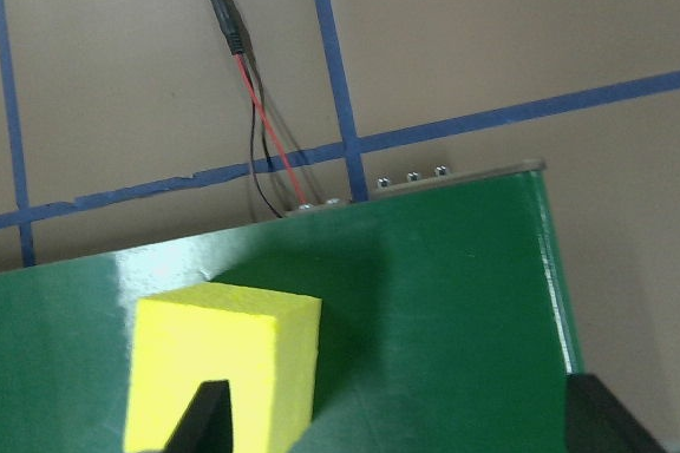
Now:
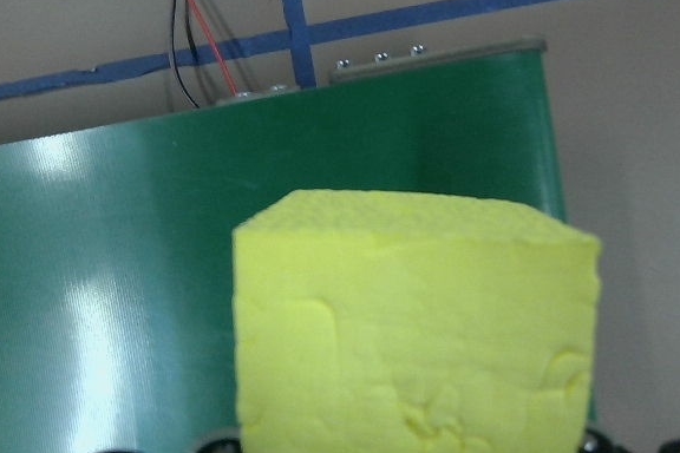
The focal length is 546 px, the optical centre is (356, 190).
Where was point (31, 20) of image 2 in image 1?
[144, 139]
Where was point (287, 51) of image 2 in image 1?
[343, 159]
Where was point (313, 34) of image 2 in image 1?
[363, 145]
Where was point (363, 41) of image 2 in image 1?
[404, 150]
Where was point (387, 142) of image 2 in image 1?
[418, 247]
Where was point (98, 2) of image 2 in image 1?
[195, 124]
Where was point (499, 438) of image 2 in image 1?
moved
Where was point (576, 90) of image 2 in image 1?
[589, 187]
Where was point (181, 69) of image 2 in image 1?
[259, 175]
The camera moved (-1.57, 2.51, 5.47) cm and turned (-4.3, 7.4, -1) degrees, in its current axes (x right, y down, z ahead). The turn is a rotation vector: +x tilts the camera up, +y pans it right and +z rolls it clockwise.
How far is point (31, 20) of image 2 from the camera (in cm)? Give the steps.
In image 1: (144, 139)
Lens distortion: small
Corrected for the turn = (144, 139) rotated by (4.3, -7.4, 1) degrees = (57, 88)
Shift in y = 88 - 20 = 68 px
Pixels from centre = 88 - 190 = -102 px
Depth = (focal length × move down - pixels from centre × move ahead) / shift = (546 × 2.51 - (-102) × 5.47) / 68 = (1370.46 - (-557.94)) / 68 = 1928.4 / 68 = 28.4 cm
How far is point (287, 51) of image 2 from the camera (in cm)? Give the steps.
In image 1: (343, 159)
Lens distortion: small
Corrected for the turn = (343, 159) rotated by (4.3, -7.4, 1) degrees = (272, 116)
Shift in y = 116 - 51 = 65 px
Pixels from centre = 116 - 190 = -74 px
Depth = (focal length × move down - pixels from centre × move ahead) / shift = (546 × 2.51 - (-74) × 5.47) / 65 = (1370.46 - (-404.78)) / 65 = 1775.24 / 65 = 27.3 cm
